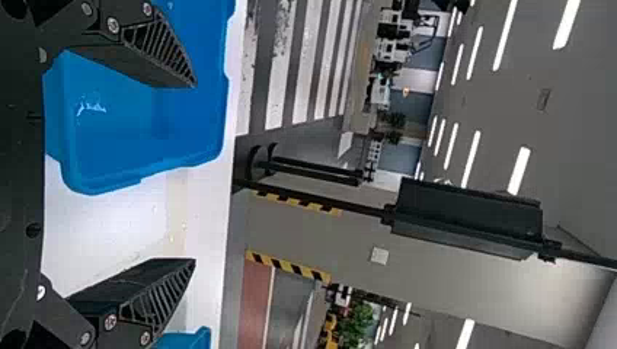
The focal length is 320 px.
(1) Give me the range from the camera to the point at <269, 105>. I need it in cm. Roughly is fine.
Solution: Approx. 275 centimetres.
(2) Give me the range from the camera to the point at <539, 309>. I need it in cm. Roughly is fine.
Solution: Approx. 230 centimetres.
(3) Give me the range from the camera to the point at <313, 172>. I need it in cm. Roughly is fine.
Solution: Approx. 259 centimetres.
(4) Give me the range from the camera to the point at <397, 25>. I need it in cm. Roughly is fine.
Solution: Approx. 855 centimetres.
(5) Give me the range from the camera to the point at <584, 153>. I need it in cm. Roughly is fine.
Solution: Approx. 278 centimetres.
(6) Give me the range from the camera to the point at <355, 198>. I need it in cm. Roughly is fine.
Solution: Approx. 277 centimetres.
